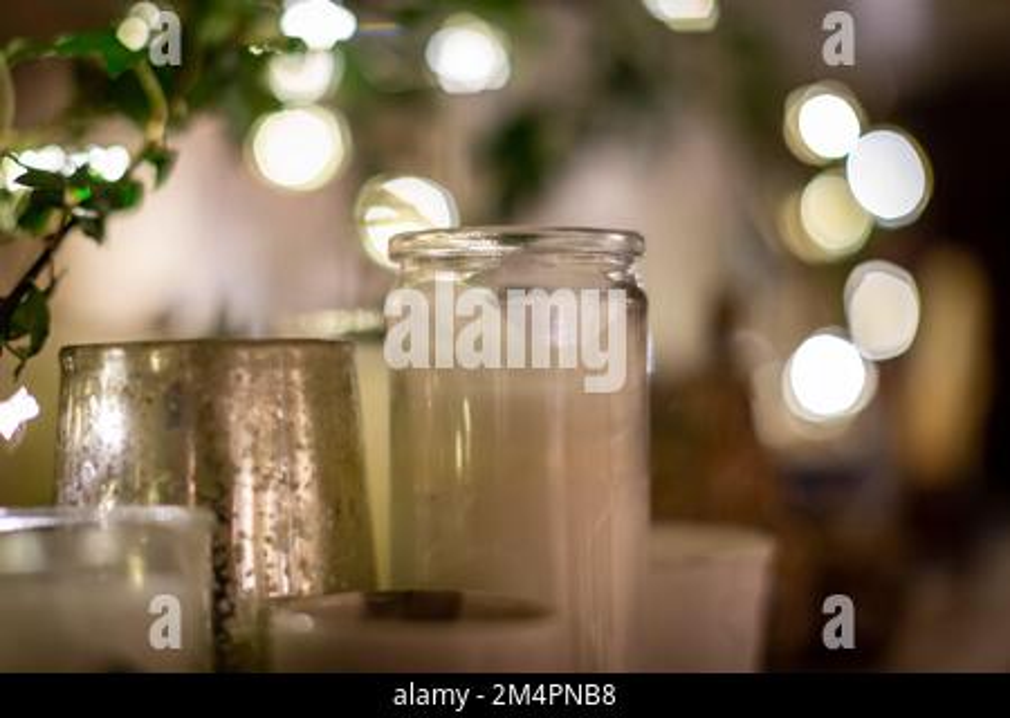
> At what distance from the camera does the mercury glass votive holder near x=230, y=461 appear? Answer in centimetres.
55.1 cm.
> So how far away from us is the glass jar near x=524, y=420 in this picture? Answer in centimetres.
55.7 cm.
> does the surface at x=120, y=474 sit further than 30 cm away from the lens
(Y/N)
Y.
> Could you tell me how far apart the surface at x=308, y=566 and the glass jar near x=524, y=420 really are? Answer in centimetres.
6.8 cm.
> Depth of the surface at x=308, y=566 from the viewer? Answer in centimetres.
56.4 cm.
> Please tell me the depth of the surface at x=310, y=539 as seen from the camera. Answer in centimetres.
56.5 cm.
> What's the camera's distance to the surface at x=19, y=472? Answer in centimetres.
63.1 cm.
